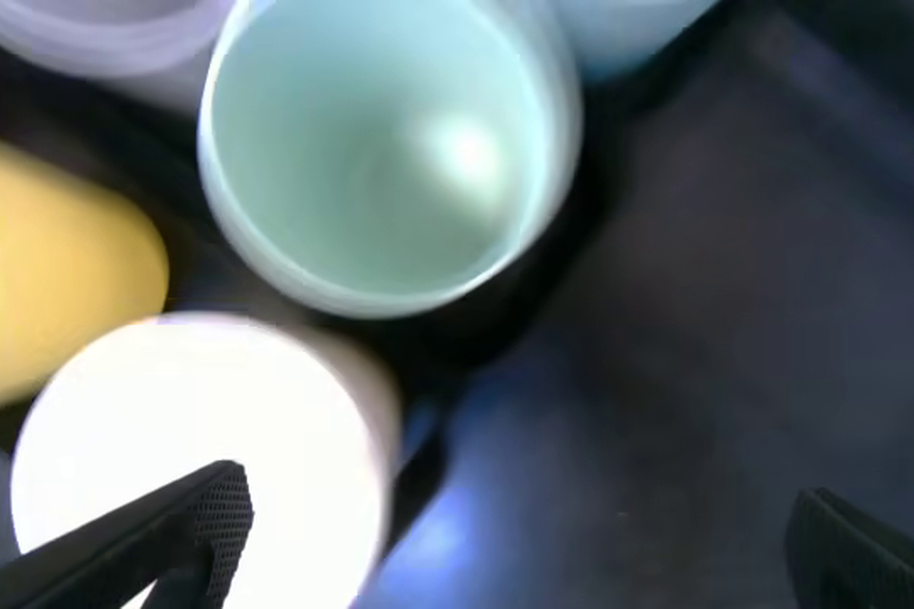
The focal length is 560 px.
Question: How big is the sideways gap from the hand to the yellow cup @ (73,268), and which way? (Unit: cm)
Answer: left 11.6 centimeters

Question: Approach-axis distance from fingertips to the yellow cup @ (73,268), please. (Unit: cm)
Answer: approx. 5.9 centimeters

